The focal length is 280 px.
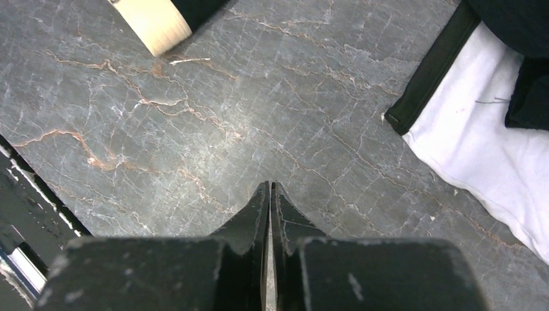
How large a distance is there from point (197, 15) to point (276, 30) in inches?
2.39

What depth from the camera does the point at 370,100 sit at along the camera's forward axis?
0.20m

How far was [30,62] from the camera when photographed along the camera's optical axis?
0.24 meters

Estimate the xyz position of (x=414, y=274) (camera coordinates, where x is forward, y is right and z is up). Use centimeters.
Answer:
(3.2, 1.6, -1.3)

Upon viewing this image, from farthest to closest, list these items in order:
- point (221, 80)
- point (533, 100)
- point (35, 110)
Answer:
point (35, 110), point (221, 80), point (533, 100)

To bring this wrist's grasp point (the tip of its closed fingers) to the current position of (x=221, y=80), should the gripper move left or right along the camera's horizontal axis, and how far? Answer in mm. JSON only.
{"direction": "left", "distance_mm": 39}

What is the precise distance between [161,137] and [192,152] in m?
0.03

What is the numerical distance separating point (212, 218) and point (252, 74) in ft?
0.38

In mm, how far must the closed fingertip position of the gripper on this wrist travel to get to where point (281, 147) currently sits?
66

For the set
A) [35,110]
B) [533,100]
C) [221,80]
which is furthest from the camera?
[35,110]

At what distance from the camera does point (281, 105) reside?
0.698 feet

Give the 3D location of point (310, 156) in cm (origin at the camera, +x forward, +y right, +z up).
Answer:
(20.8, 2.8, 0.0)

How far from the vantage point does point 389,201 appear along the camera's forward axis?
199 millimetres

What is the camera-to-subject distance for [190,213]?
217mm

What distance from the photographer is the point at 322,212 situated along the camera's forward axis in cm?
20.5

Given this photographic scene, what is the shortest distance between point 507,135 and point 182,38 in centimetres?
24.2

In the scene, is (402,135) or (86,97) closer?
(402,135)

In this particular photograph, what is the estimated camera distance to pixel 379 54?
0.674 feet

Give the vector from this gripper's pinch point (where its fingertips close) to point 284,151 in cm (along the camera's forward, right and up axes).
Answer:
(6.1, 1.0, 2.0)

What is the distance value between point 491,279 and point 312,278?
0.736 ft

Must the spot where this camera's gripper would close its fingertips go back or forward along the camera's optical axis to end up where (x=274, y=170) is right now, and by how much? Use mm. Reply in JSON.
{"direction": "forward", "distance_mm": 61}

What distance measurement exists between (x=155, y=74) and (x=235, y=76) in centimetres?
6.7

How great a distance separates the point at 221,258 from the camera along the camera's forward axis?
0.03m

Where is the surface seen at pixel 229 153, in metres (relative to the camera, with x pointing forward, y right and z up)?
(0.216, -0.034, 0.002)

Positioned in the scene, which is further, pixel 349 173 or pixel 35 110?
pixel 35 110

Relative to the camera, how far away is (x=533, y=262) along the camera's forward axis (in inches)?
7.31

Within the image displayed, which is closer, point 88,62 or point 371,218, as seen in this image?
point 371,218
